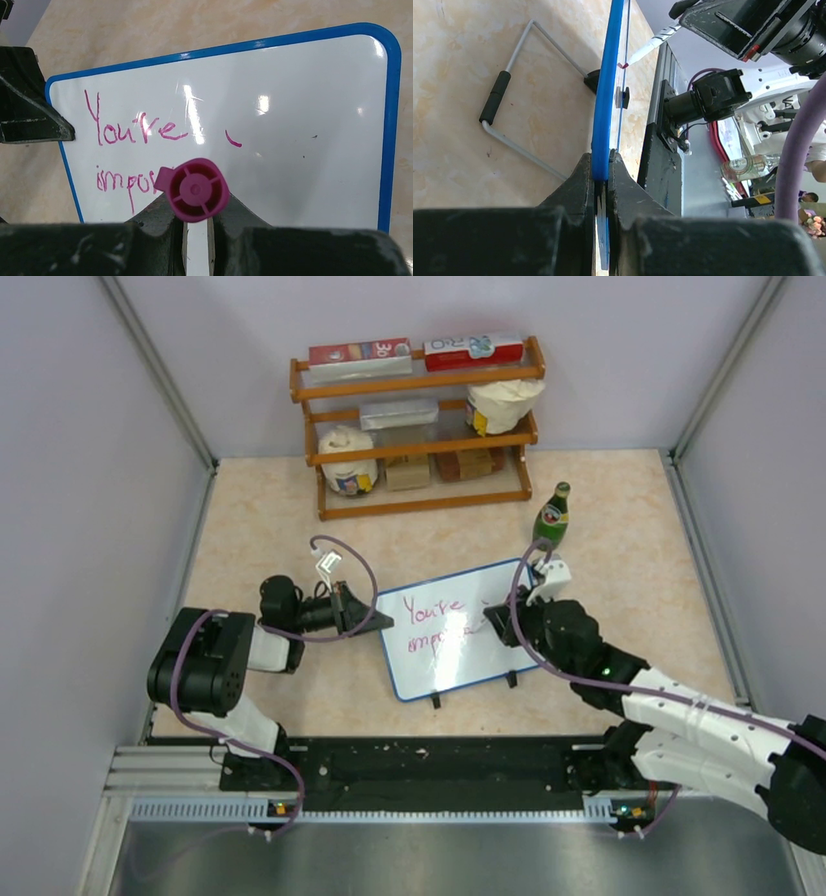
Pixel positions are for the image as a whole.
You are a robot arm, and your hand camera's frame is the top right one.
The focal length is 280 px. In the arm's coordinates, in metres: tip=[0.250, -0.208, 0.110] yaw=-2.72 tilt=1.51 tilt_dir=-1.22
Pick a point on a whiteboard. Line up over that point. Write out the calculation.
Whiteboard: pixel (603, 94)
Spot straight below the gripper: (491, 199)
Error right in the image: about -0.042 m (measured in the arm's xy plane; from this camera angle, the point appears right of the landing spot)
Error up in the image: about -0.002 m
Image right, in the arm's axes = (cos(yaw), sin(yaw)) = (cos(-2.72), sin(-2.72)) = (-0.912, -0.409)
Image up, in the arm's axes = (-sin(yaw), cos(yaw)) = (0.409, -0.912)
Move = error right * image right + error up * image up = -0.042 * (-0.912, -0.409) + (-0.002) * (0.409, -0.912) = (0.037, 0.019) m
Target = tip + move = (0.250, -0.208) + (0.037, 0.019) = (0.287, -0.189) m
Length of the move = sqrt(0.037^2 + 0.019^2) = 0.042 m
Lined up to begin with (within 0.02 m)? 0.042 >= 0.02, so no
